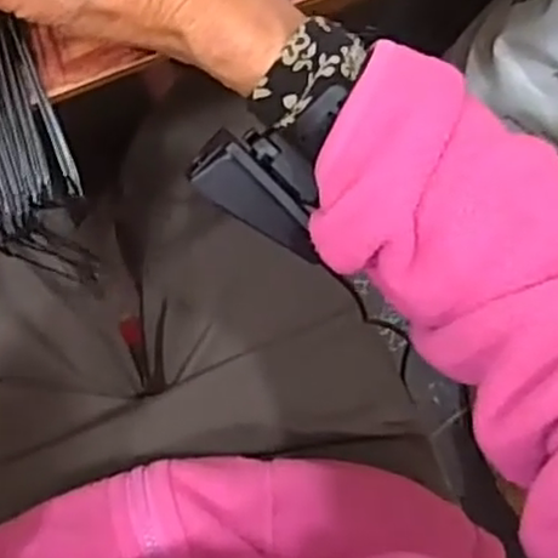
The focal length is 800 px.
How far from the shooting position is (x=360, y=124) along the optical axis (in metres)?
0.298

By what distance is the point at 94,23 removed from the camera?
307 millimetres

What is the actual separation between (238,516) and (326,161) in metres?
0.214

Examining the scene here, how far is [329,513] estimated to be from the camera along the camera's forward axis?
1.478 ft

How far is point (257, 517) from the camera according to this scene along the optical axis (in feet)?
1.449

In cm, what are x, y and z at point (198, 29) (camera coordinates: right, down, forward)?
(-3.2, -9.9, 30.2)

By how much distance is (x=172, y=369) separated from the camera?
0.601m

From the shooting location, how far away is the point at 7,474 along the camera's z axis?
0.560 meters

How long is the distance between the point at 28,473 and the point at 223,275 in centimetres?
19.2

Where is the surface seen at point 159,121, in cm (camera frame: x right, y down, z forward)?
(-11.0, -14.5, 71.4)

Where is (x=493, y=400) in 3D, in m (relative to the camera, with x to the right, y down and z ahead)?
(0.078, 0.042, 0.317)

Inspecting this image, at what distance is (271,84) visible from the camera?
0.997 ft

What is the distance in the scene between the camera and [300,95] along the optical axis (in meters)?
0.306

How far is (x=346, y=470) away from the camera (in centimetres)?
49.2
